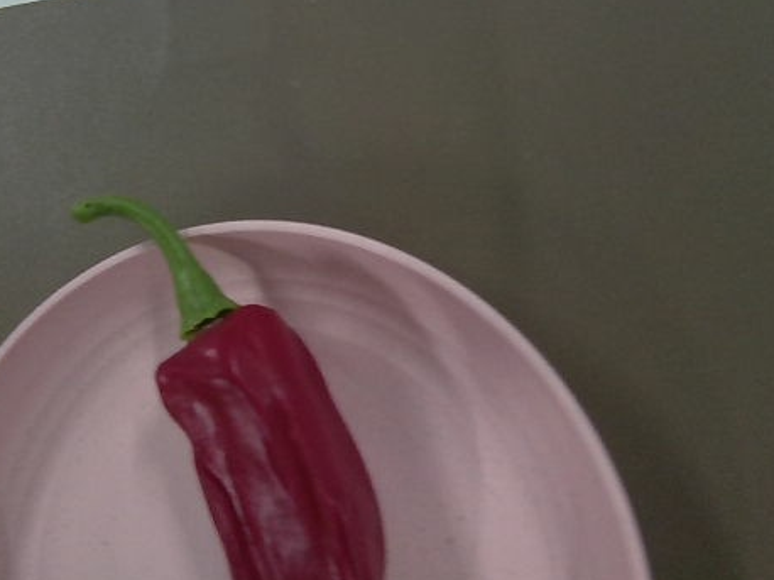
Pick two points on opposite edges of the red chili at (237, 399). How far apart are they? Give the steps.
Actual span ~ 3.5 cm
Opposite edges: (179, 424), (316, 366)
Span in the image = sqrt((316 - 179)**2 + (424 - 366)**2) = 149 px
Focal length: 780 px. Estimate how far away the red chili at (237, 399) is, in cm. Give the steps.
Distance from the camera = focal length * actual span / span in the image = 780 * 3.5 / 149 = 18.3 cm
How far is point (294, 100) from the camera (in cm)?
25.0
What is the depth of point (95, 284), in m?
0.232
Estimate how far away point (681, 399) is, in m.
0.197
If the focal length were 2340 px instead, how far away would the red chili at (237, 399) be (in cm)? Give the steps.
Distance from the camera = focal length * actual span / span in the image = 2340 * 3.5 / 149 = 55.0 cm
